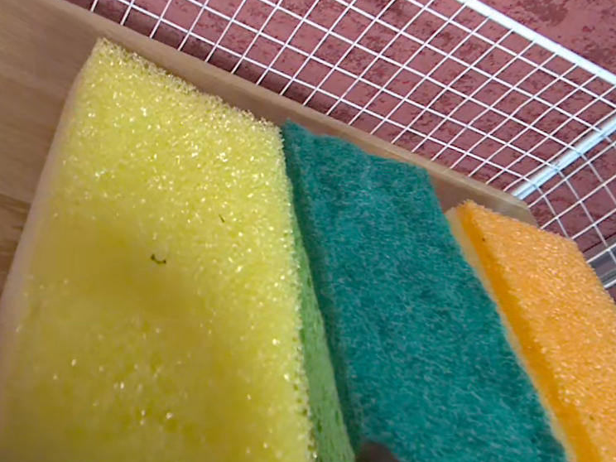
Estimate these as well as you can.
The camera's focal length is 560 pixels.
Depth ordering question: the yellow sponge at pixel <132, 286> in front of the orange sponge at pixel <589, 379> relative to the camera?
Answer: yes
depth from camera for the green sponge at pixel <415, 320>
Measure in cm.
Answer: 17.9cm
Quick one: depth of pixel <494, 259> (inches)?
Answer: 9.2in
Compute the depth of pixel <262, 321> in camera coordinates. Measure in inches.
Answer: 5.4in
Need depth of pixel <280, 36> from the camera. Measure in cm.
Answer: 40.0cm
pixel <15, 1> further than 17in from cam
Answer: no
